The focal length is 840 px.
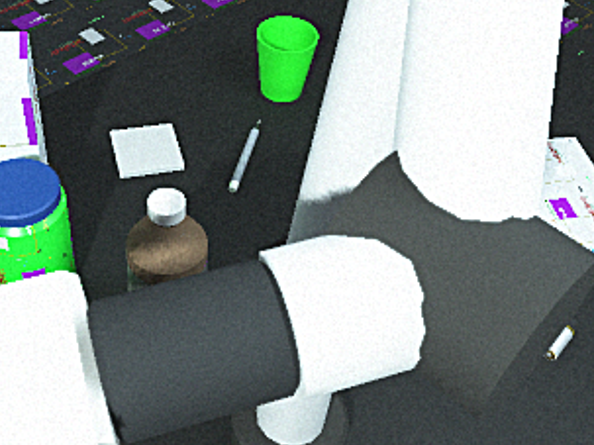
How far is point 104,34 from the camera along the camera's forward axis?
2342 millimetres

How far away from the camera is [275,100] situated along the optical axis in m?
1.026

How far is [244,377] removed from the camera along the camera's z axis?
0.289 metres

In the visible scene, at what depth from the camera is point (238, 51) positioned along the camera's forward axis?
1.086m

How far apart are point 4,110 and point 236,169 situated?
0.917 ft

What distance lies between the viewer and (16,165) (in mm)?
721

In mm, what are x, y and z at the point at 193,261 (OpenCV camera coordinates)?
(-86, 32, 692)

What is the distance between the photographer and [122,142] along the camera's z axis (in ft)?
3.087

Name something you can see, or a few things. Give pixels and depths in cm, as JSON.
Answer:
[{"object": "cup", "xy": [285, 65], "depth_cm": 97.6}, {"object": "jar", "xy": [22, 220], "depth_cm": 68.7}, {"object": "tile", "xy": [146, 149], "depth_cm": 93.6}]

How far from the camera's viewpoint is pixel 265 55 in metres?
0.977

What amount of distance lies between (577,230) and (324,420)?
1.327 ft

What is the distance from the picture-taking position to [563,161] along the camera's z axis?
3.303 feet

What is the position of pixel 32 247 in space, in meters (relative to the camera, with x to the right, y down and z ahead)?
(-0.226, 0.022, 0.710)
